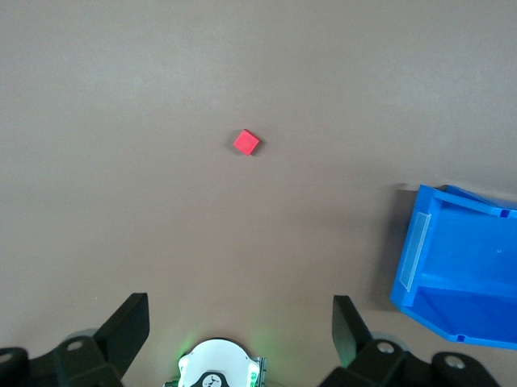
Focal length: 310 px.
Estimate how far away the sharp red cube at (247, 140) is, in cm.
56.1
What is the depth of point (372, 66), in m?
0.542
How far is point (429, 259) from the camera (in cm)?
60.8
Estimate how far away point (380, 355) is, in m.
0.101
